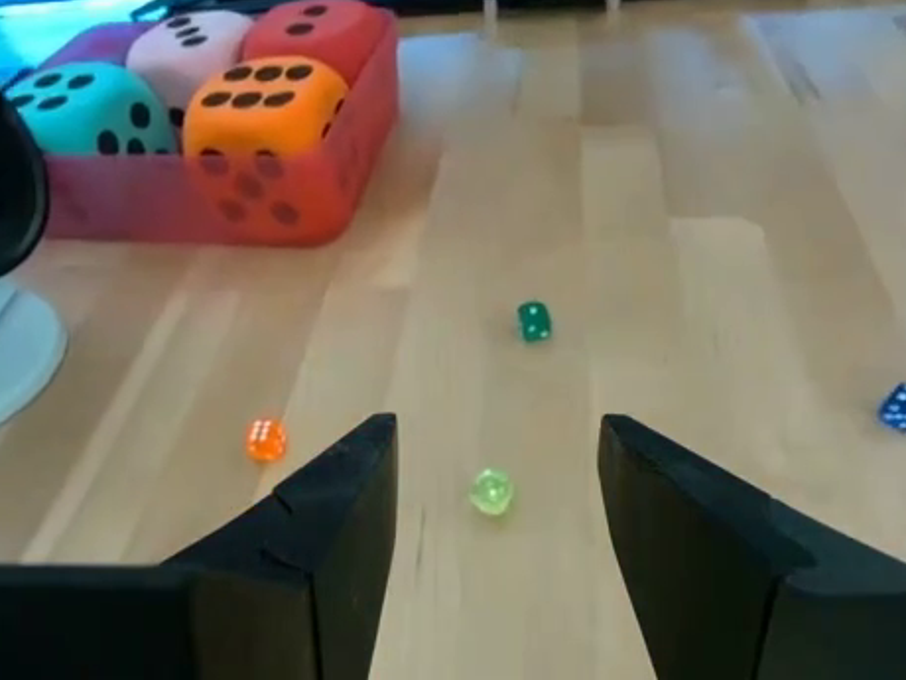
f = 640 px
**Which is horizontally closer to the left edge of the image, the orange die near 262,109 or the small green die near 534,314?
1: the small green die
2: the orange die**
2

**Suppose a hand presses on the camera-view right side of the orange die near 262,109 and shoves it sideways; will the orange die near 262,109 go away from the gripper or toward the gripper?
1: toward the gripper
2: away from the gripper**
2

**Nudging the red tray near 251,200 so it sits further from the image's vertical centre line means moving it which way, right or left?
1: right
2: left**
2

